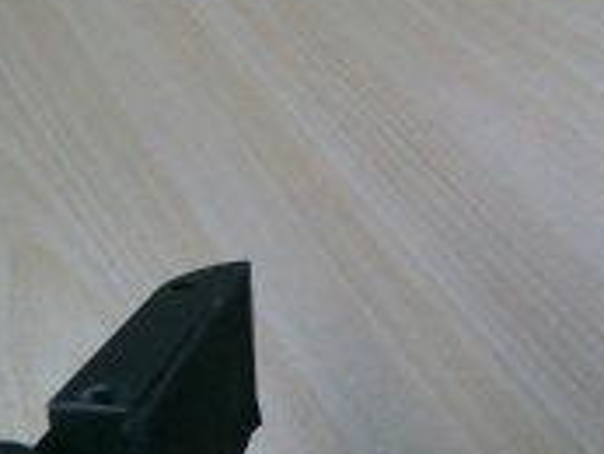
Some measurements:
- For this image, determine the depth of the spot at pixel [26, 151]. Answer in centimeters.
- 20.6 cm
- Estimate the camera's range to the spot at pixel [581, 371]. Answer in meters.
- 0.132 m
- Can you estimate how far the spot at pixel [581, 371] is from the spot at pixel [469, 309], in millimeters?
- 25 mm
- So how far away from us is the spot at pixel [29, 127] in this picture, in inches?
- 8.3 in
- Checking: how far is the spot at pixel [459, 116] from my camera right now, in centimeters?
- 17.5 cm
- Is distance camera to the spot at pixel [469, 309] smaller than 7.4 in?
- yes
